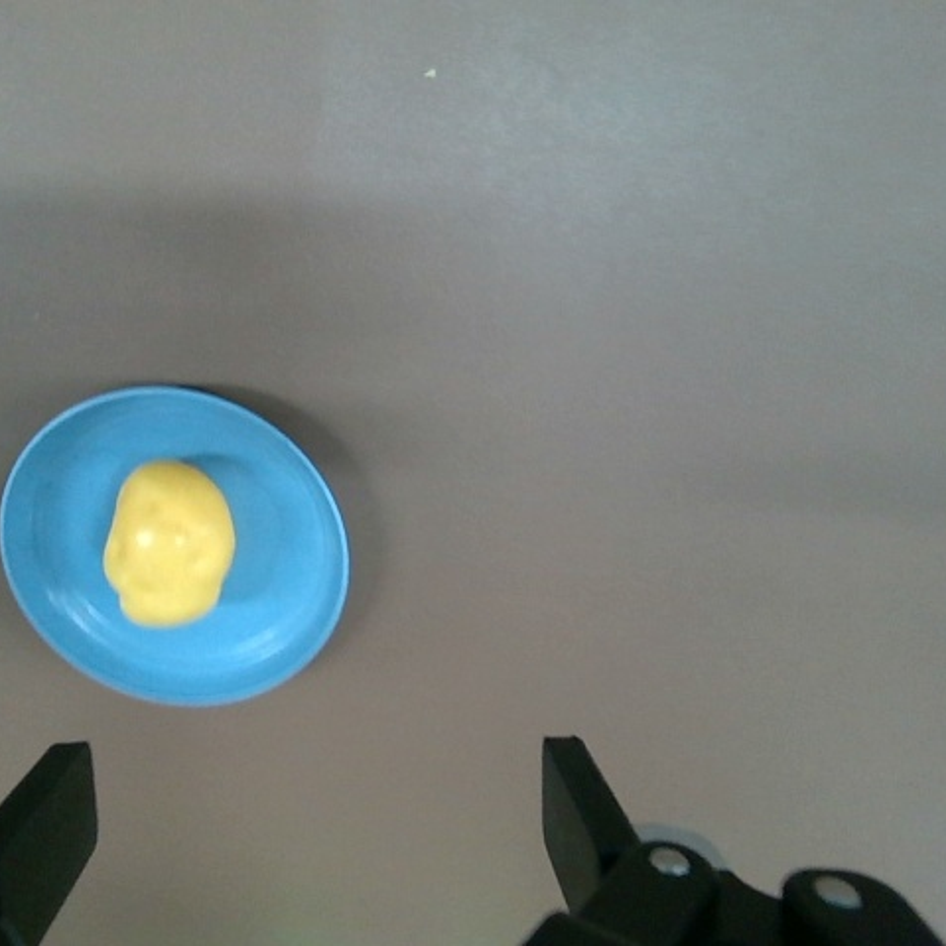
Relative to the yellow potato at (170, 542), is steering to the right a move away from or toward it?
1) toward
2) away from
Answer: 2
Is the yellow potato at (170, 542) closer to the image's right edge than to its left edge?
1) yes
2) no
Answer: 2
